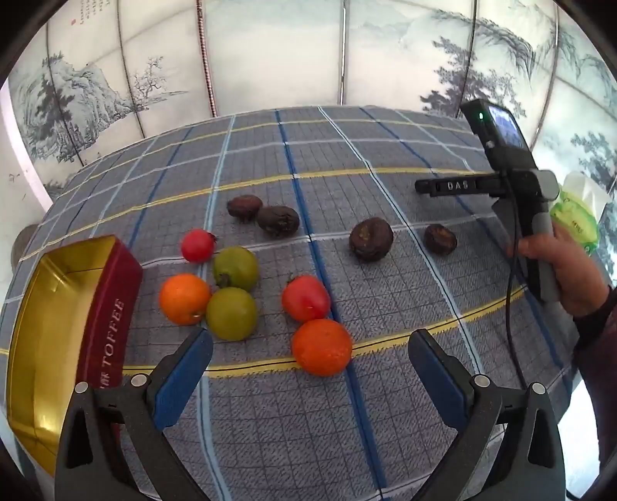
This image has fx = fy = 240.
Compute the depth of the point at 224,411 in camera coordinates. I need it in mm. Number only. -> 130
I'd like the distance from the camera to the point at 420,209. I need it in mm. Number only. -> 265
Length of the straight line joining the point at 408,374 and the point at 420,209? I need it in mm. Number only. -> 199
